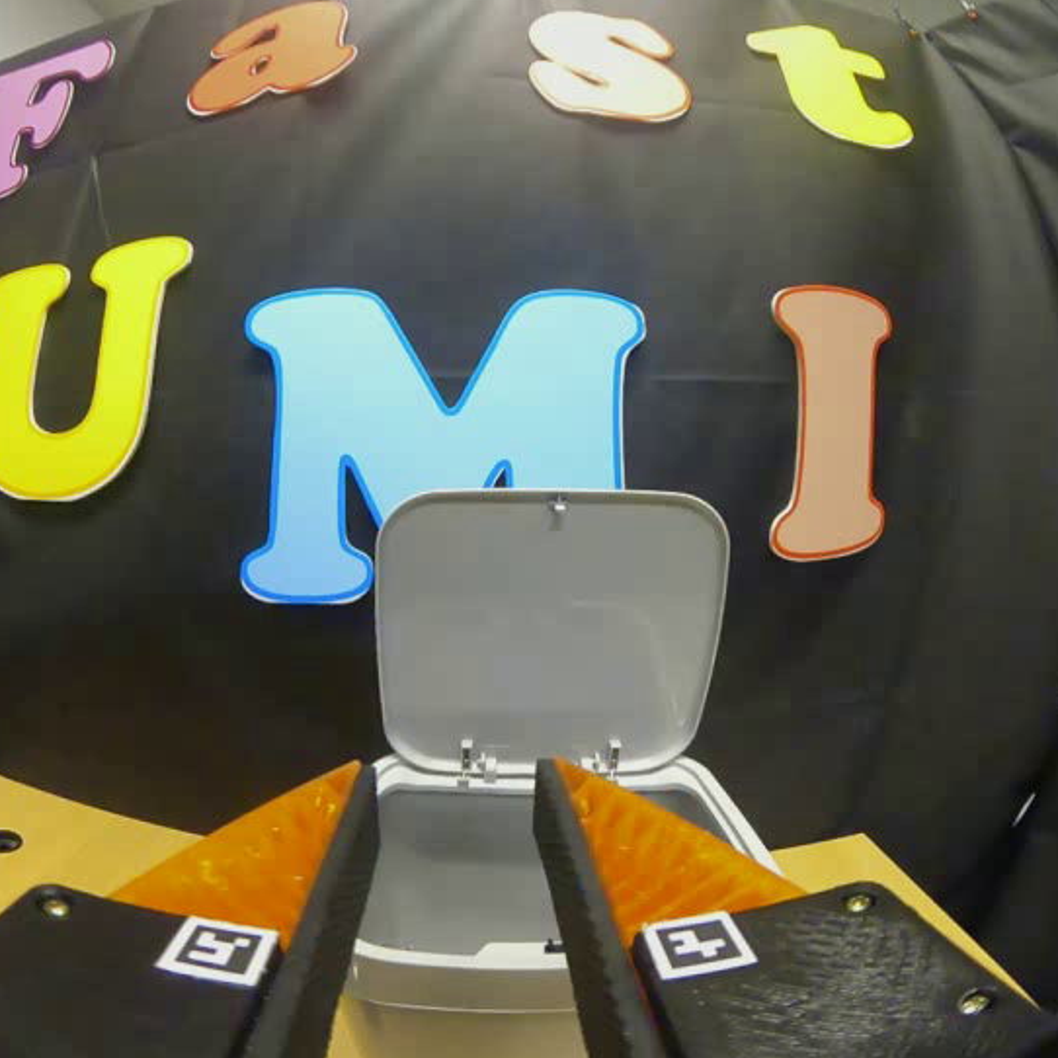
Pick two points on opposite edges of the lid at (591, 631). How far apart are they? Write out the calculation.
Real size: about 18.3 cm
Edges: (377, 631), (719, 631)
Size in pixels = 719 - 377 = 342 px
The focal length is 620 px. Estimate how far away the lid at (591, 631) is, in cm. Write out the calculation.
Distance = focal length * real size / size in pixels = 620 * 18.3 / 342 = 33.2 cm
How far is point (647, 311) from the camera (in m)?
0.49
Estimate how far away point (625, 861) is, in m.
0.09
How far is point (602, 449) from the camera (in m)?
0.48
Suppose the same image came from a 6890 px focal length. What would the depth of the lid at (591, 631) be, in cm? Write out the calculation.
Distance = focal length * real size / size in pixels = 6890 * 18.3 / 342 = 368.7 cm
